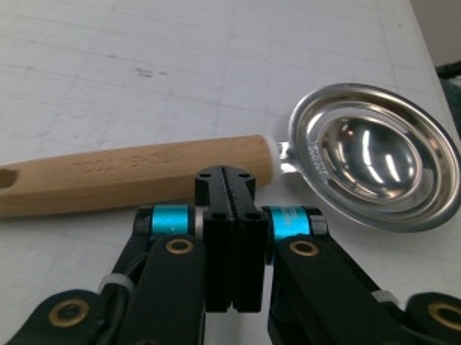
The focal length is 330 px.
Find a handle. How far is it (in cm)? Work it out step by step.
Pixel: (97, 179)
Endpoints: (102, 151), (109, 209)
Apparent size = √((109 − 102)² + (209 − 151)²) = 58 px
Physical size ≈ 2.1 cm
Distance from the camera = focal length × physical size / apparent size = 330 × 2.1 / 58 = 11.9 cm
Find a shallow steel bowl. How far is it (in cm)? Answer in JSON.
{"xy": [377, 156], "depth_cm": 14.9}
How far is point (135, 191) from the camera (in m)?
0.116
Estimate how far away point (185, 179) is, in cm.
11.7
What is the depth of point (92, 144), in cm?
13.9
